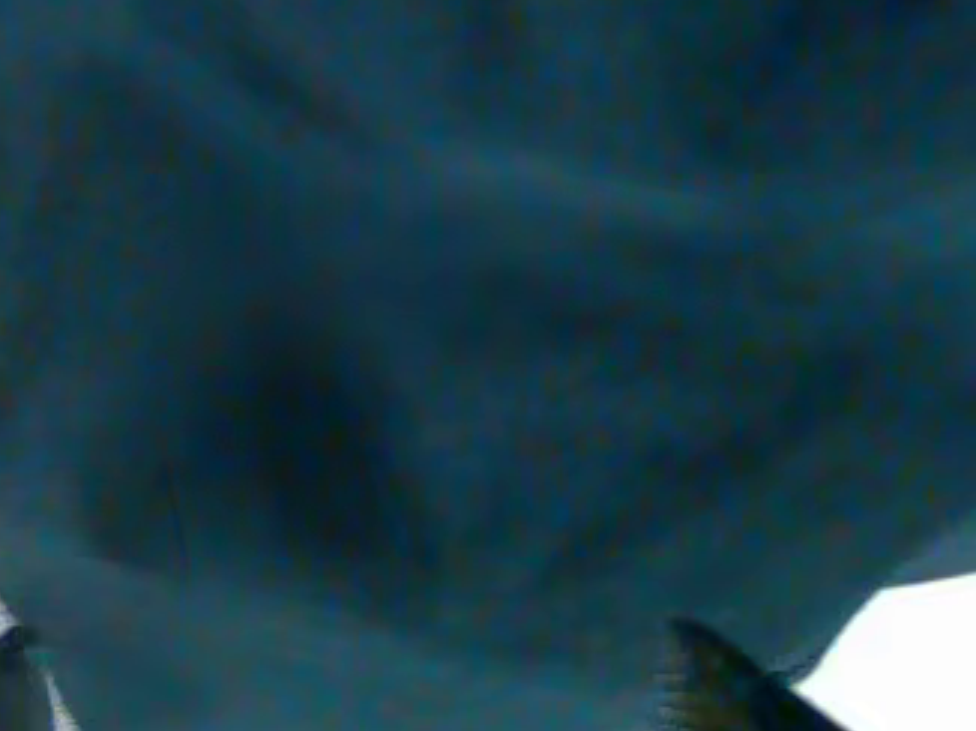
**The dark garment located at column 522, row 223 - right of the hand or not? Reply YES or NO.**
YES.

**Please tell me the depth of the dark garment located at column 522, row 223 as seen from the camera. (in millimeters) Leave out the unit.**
131

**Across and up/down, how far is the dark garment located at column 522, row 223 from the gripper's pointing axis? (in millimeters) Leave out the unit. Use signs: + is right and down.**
[22, -27]

